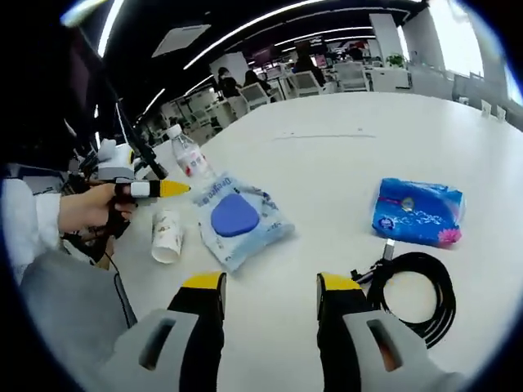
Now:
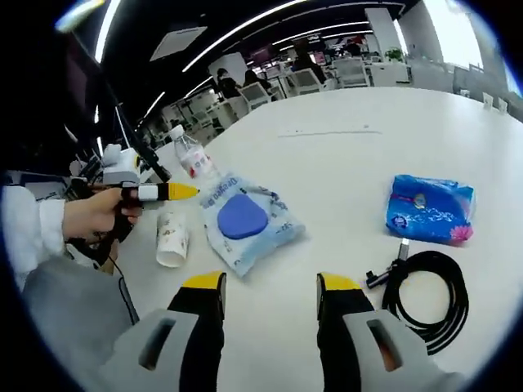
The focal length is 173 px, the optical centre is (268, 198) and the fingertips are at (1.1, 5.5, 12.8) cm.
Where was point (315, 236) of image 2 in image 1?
[303, 235]
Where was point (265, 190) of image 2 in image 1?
[258, 190]
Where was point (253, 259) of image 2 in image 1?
[244, 256]
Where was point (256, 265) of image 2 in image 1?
[246, 262]
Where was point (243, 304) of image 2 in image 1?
[236, 301]
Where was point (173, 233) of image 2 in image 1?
[168, 230]
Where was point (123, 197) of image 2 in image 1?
[116, 192]
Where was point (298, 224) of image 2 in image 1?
[287, 223]
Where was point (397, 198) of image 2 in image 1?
[384, 201]
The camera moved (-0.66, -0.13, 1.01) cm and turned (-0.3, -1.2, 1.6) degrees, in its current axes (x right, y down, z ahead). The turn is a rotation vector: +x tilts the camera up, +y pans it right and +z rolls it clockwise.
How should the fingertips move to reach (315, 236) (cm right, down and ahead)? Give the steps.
In image 1: (303, 235)
Lens distortion: small
With the camera's turn undone = (303, 235) rotated by (0.3, 1.2, -1.6) degrees = (308, 233)
Disparity in x = 308 - 315 = -7 px, too small to triangulate
Depth ≈ 20.7 cm
Right of the camera ≈ 5.8 cm
Down from the camera ≈ 4.7 cm
From the fingertips = (right, down, depth) - fingertips = (5.8, 4.7, 20.7) - (1.1, 5.5, 12.8) = (4.7, -0.8, 7.9) cm
Would the fingertips close on that exact spot? no
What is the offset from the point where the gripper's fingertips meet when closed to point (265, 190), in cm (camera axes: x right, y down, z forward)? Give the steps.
In image 1: (258, 190)
Lens distortion: small
With the camera's turn undone = (258, 190) rotated by (0.3, 1.2, -1.6) degrees = (261, 189)
Disparity in x = 261 - 265 = -4 px, too small to triangulate
Depth ≈ 29.6 cm
Right of the camera = (x - centre x) * depth / focal length = (265 - 268) * 29.6 / 173 = -0.5 cm
Down from the camera = (y - centre y) * depth / focal length = (190 - 198) * 29.6 / 173 = -1.4 cm
From the fingertips = (right, down, depth) - fingertips = (-0.5, -1.4, 29.6) - (1.1, 5.5, 12.8) = (-1.6, -6.9, 16.8) cm
Would the fingertips close on that exact spot? no
